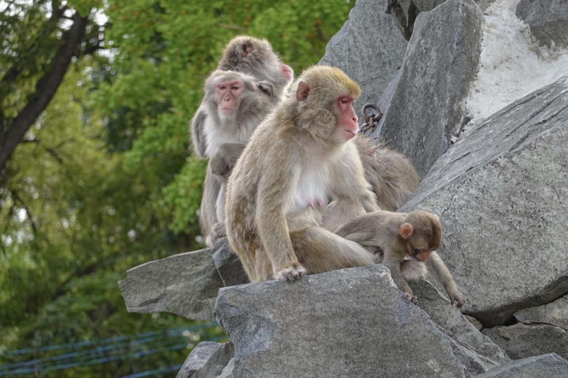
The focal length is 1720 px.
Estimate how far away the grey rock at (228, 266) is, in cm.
1139.1
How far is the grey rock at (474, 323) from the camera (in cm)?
823.4
